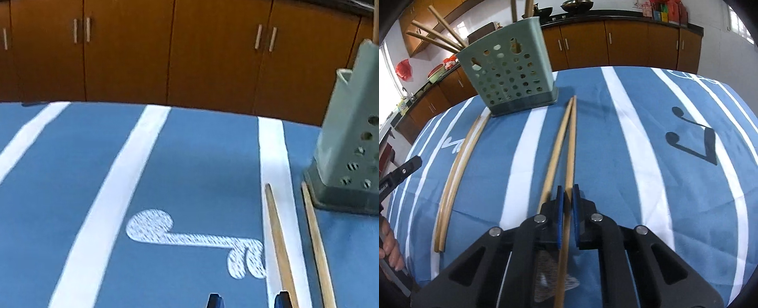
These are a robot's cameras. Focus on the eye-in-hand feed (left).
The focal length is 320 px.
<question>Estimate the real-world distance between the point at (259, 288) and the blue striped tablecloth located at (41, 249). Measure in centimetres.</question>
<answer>15.0 cm</answer>
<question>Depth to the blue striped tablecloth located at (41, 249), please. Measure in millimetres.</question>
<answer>202 mm</answer>
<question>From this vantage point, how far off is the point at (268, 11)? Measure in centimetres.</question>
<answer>119.3 cm</answer>
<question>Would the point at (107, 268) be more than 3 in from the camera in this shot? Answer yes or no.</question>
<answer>Yes</answer>
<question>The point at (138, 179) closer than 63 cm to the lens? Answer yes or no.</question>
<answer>Yes</answer>
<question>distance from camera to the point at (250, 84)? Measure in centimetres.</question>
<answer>136.8 cm</answer>
